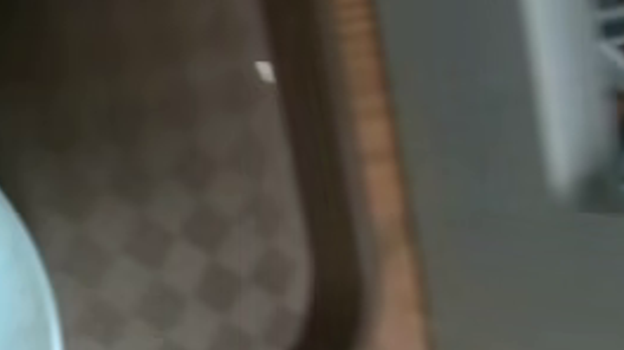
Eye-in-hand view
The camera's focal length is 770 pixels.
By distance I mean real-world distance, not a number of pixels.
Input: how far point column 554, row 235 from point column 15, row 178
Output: Around 13.4cm.
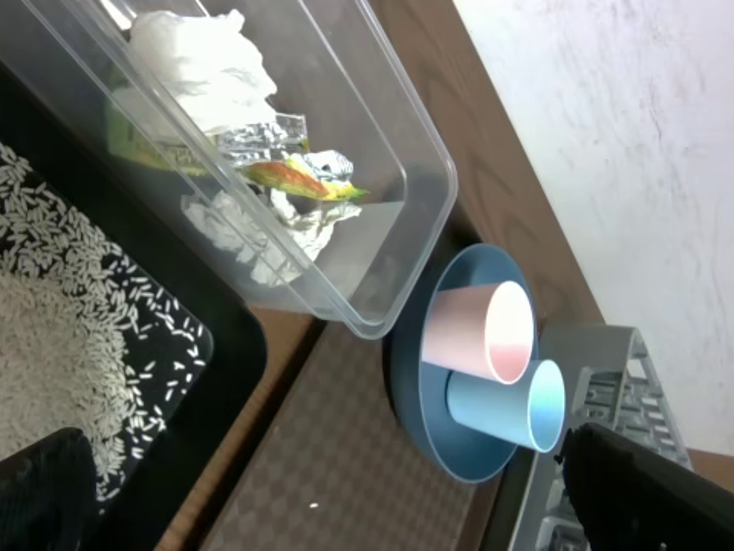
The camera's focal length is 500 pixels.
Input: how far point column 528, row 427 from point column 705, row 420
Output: Around 74.8cm.
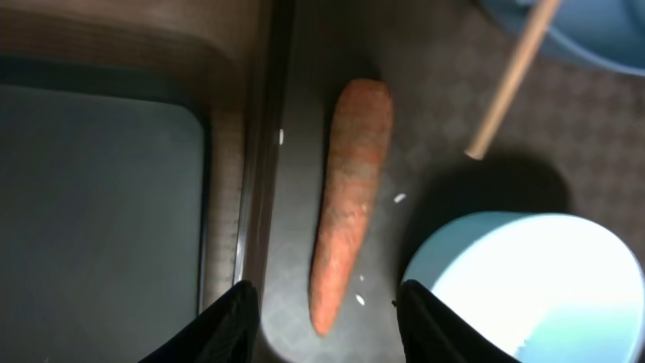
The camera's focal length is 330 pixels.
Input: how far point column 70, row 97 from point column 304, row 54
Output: Around 10.7cm.
